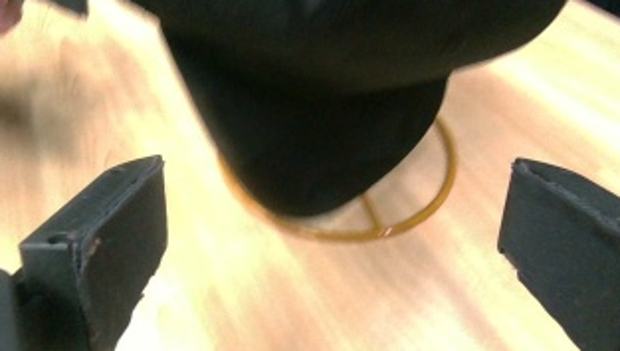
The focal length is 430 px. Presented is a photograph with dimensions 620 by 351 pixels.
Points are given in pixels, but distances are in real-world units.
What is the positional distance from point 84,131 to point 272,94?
0.578ft

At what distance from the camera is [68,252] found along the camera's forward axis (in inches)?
2.36

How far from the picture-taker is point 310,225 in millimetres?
251

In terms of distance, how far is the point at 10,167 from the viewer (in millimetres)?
265

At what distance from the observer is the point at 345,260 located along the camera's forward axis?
238 millimetres

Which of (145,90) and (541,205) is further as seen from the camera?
(145,90)

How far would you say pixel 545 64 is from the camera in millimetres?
376

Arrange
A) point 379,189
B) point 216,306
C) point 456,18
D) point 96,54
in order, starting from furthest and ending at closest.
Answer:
point 96,54
point 379,189
point 216,306
point 456,18

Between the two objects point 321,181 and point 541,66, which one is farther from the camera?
point 541,66

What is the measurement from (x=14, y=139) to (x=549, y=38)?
451mm

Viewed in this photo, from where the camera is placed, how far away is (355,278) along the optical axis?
23.2cm

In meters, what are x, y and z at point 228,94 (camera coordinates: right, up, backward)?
(-0.034, 0.034, -0.178)

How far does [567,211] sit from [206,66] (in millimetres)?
137

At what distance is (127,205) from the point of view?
2.93 inches

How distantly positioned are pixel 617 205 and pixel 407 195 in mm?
195

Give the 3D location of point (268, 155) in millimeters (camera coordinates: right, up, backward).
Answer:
(-19, 9, -198)

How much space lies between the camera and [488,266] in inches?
9.54
